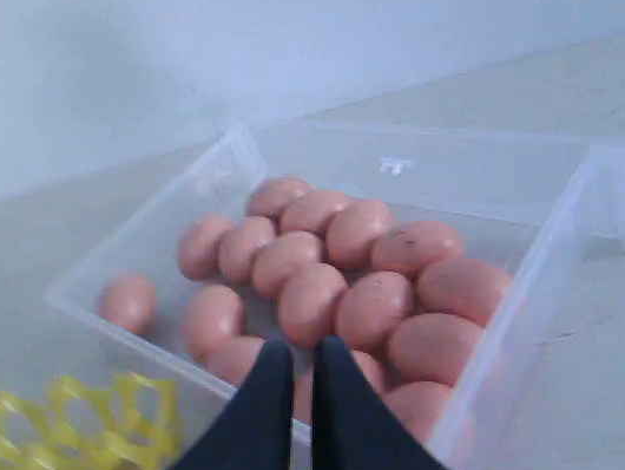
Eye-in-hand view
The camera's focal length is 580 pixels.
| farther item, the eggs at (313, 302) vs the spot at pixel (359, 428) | The eggs at (313, 302). |
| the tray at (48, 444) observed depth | 35.3 cm. |
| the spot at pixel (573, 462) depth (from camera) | 27.2 cm. |
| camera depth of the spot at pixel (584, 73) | 55.9 cm. |
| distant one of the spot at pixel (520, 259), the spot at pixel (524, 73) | The spot at pixel (524, 73). |
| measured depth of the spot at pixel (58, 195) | 74.8 cm. |
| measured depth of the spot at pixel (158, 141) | 73.1 cm. |
